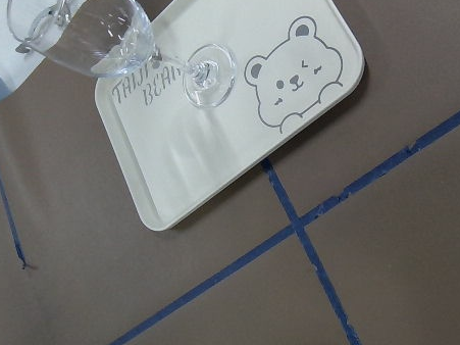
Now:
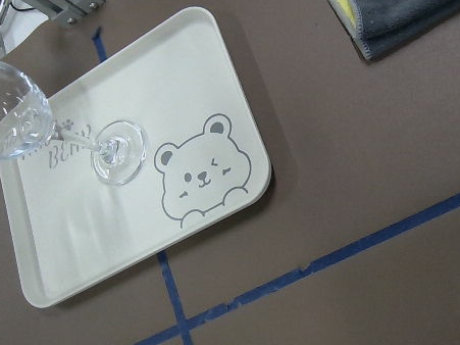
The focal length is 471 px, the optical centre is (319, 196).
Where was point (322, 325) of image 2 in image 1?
[437, 197]
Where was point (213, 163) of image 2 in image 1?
[303, 65]
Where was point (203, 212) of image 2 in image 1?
[300, 114]
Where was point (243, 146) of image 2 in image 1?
[331, 42]
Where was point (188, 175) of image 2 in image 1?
[280, 82]
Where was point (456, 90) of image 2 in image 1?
out of view
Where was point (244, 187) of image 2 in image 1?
[338, 81]
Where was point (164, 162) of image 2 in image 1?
[255, 76]
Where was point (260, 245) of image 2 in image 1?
[362, 134]
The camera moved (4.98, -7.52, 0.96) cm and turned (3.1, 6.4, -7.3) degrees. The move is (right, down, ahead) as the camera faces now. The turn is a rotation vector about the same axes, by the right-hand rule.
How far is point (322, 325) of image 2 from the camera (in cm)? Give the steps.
Same point in image 1: (437, 197)
Lens distortion: small
With the camera's turn undone = (437, 197) rotated by (-3.1, -6.4, 7.3) degrees = (380, 234)
Disparity in y = 234 - 325 = -91 px
Pixels from centre = 234 - 196 = 38 px
Depth = (focal length × move down - pixels from centre × move ahead) / disparity = (471 × (-7.52) - 38 × 0.96) / (-91) = (-3541.92 - 36.48) / (-91) = -3578.4 / (-91) = 39.3 cm
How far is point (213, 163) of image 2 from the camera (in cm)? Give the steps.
Same point in image 1: (303, 65)
Lens distortion: small
With the camera's turn undone = (303, 65) rotated by (-3.1, -6.4, 7.3) degrees = (266, 87)
Disparity in y = 87 - 163 = -76 px
Pixels from centre = 87 - 196 = -109 px
Depth = (focal length × move down - pixels from centre × move ahead) / disparity = (471 × (-7.52) - (-109) × 0.96) / (-76) = (-3541.92 - (-104.64)) / (-76) = -3437.28 / (-76) = 45.2 cm
